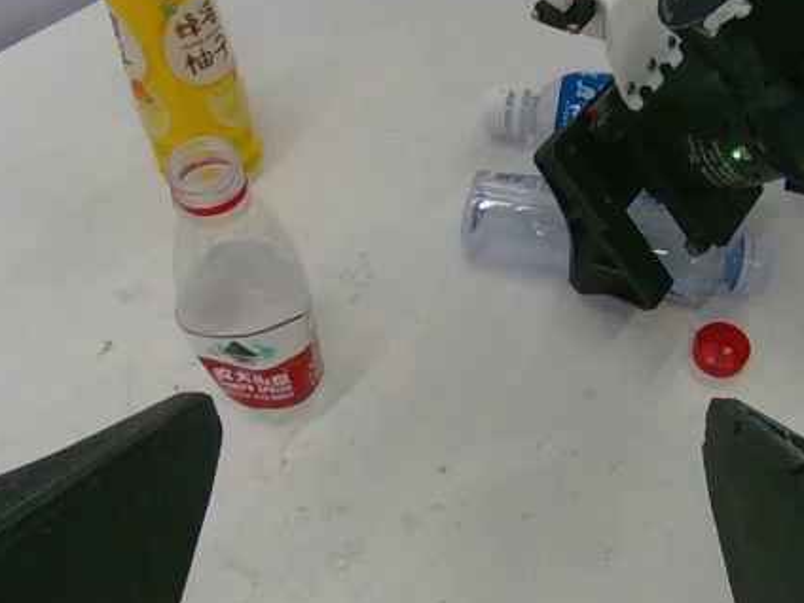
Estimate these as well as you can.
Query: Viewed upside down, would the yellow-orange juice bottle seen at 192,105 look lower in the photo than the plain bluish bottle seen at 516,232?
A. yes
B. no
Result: A
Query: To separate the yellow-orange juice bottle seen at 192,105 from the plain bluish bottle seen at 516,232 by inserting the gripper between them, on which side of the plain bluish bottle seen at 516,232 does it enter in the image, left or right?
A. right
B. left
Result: B
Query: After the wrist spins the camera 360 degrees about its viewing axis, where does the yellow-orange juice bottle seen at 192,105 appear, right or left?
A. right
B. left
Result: B
